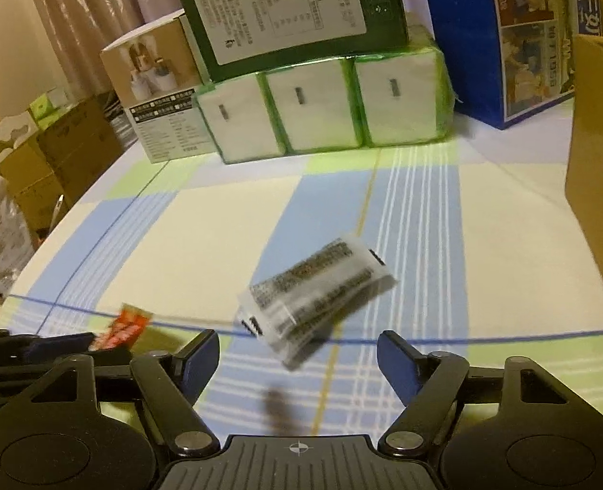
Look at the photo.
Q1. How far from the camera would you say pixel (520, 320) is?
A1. 0.174 metres

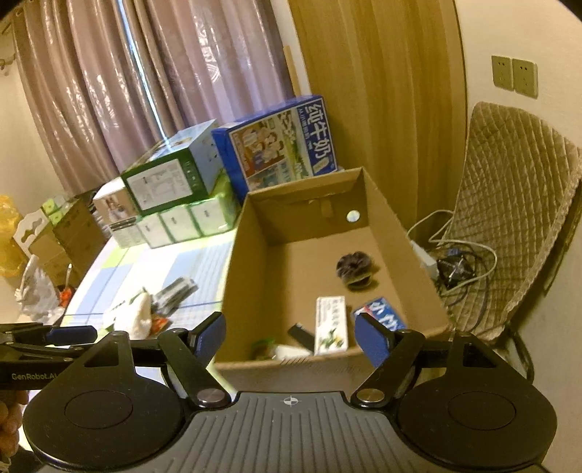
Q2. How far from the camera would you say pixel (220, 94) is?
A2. 1.291 metres

